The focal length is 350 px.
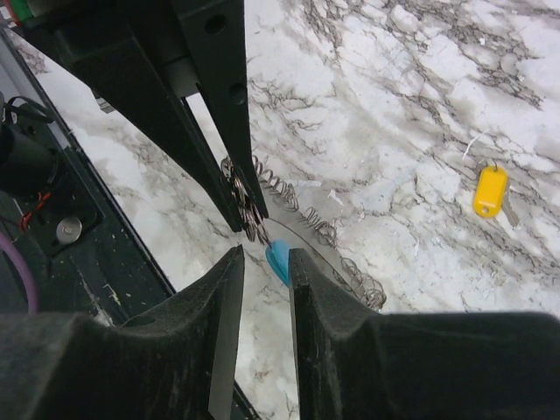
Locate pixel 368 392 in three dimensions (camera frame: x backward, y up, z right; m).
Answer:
(-0.038, -0.020, 0.010)

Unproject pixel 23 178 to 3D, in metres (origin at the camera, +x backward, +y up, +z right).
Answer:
(-0.351, 0.035, -0.266)

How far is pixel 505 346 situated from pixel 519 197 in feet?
1.084

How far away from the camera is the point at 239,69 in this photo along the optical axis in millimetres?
125

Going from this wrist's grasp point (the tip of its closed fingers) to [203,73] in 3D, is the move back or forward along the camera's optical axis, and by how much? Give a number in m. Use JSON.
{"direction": "back", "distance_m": 0.029}

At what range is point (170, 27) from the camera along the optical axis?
0.366ft

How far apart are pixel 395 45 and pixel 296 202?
0.660ft

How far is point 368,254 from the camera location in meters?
0.310

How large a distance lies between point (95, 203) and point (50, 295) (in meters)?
0.104

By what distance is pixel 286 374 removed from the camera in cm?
29.4

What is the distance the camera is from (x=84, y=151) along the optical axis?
39.4 cm

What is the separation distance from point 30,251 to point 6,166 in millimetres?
94

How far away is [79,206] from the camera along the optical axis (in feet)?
1.209

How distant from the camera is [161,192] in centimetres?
36.3

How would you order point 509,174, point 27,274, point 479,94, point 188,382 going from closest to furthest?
point 188,382, point 27,274, point 509,174, point 479,94

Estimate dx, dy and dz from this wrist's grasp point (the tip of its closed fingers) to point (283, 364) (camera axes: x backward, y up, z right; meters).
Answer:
(-0.148, -0.114, 0.009)

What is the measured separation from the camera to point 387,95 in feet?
1.147

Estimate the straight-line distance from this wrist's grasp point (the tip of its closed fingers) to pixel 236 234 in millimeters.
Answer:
191

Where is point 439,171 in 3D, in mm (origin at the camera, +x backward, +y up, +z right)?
(-320, 37, 147)

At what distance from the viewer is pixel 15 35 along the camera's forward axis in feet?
1.534

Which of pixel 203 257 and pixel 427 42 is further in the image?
pixel 427 42

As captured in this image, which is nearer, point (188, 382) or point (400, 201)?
point (188, 382)

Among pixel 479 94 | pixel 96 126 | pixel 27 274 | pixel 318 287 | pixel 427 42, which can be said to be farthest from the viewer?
pixel 96 126

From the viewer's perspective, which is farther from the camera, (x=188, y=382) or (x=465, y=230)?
(x=465, y=230)

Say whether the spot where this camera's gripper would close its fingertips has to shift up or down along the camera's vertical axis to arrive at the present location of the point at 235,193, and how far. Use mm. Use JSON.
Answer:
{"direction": "up", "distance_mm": 27}

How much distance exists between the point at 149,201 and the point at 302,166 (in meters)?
0.165

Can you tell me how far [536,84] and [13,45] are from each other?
632 mm
